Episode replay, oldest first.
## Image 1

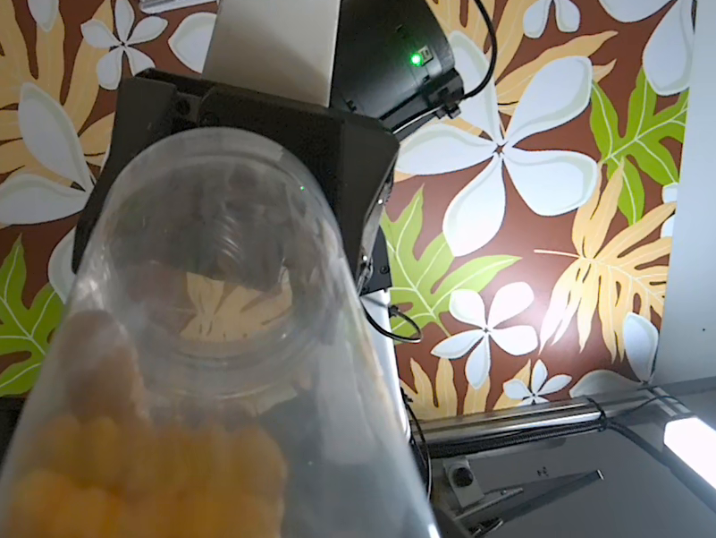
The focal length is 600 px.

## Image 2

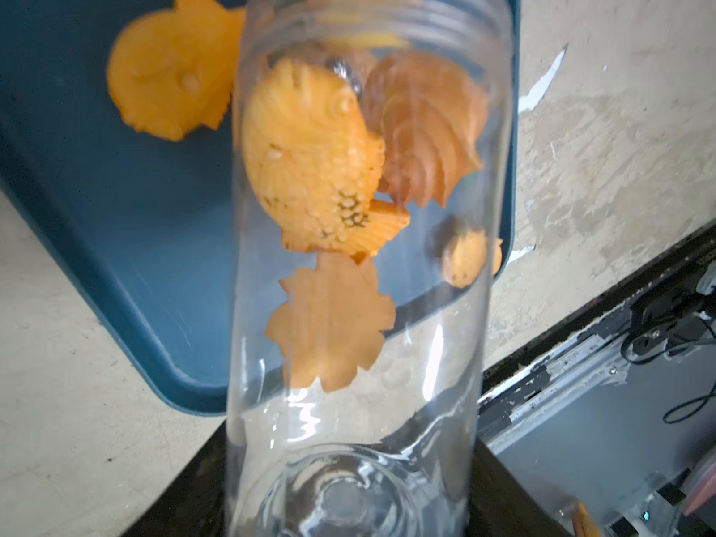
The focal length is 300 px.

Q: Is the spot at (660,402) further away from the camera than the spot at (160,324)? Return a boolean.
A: True
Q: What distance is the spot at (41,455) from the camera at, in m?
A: Roughly 0.153 m
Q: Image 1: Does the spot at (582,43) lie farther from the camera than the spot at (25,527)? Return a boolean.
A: True
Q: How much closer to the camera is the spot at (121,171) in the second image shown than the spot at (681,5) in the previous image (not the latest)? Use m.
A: 0.702 m
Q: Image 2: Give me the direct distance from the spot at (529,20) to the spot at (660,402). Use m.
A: Roughly 0.497 m
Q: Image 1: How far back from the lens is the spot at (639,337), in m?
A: Roughly 0.981 m
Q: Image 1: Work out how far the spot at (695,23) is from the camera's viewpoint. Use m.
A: Roughly 0.839 m
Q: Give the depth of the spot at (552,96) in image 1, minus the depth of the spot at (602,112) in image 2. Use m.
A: 0.601 m
